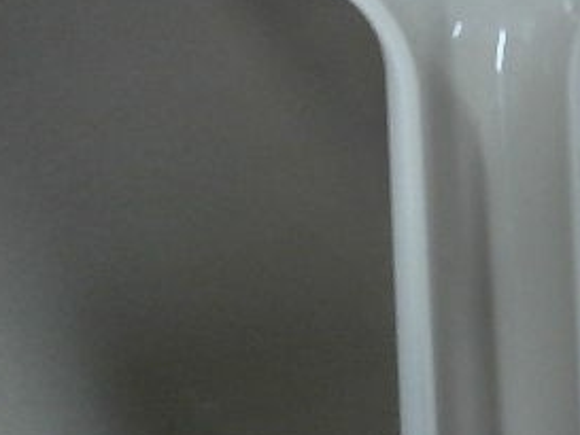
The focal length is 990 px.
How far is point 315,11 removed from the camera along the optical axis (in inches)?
10.06

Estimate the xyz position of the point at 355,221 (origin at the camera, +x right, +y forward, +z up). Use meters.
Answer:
(0.018, 0.262, -0.001)

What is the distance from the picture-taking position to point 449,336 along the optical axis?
147 mm

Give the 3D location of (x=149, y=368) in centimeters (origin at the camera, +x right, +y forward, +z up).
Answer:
(-3.6, 27.1, -4.0)

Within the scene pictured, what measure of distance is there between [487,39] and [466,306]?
4.1cm

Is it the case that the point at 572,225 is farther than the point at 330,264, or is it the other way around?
the point at 330,264

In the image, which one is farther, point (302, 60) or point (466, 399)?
point (302, 60)

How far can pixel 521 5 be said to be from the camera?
14.8 centimetres

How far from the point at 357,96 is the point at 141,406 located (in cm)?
10.0

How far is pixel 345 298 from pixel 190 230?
0.146ft

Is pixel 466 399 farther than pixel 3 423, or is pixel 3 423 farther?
pixel 3 423

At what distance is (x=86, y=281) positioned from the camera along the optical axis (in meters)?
0.269

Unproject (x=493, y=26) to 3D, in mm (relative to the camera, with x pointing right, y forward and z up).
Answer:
(31, 149, 30)

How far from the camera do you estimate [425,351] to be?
0.143 m

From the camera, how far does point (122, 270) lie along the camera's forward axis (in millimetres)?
268

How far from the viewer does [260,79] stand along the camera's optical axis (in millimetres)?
259

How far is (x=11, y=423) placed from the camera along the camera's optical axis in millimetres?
275

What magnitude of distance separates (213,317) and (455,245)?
0.131 m

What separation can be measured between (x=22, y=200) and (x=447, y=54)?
0.497 feet

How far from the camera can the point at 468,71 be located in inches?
5.87

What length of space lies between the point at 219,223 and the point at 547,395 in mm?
136
